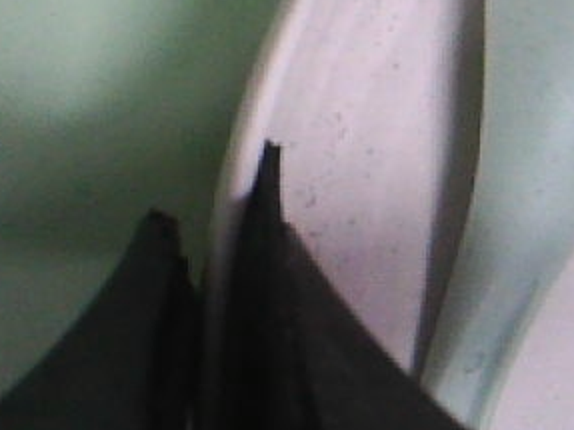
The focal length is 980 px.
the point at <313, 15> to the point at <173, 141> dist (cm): 3
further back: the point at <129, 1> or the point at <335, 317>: point at <129, 1>
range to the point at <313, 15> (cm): 13
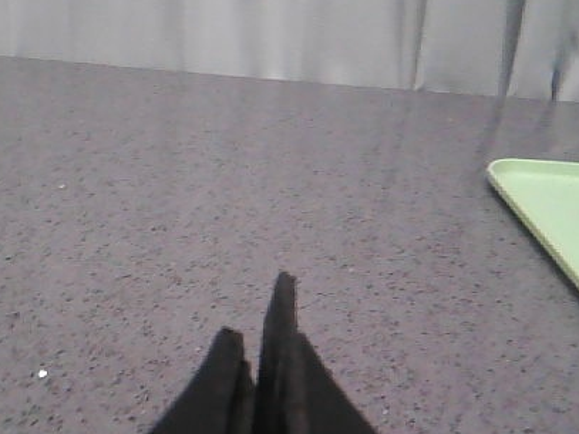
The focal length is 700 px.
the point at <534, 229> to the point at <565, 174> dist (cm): 14
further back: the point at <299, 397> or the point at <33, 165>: point at <33, 165>
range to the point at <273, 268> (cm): 41
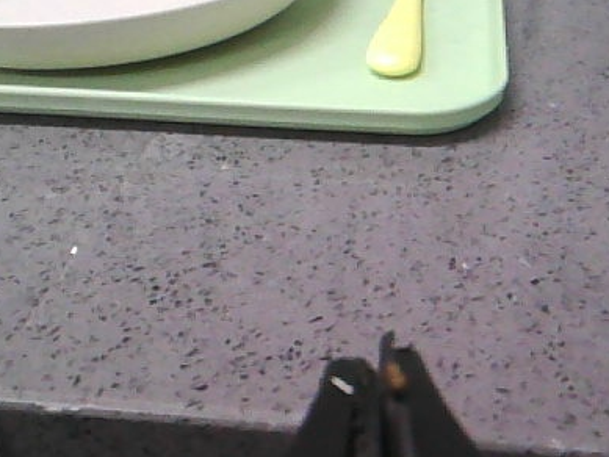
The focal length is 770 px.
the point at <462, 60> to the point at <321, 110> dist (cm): 9
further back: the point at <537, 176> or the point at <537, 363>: point at <537, 176>
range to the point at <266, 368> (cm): 19
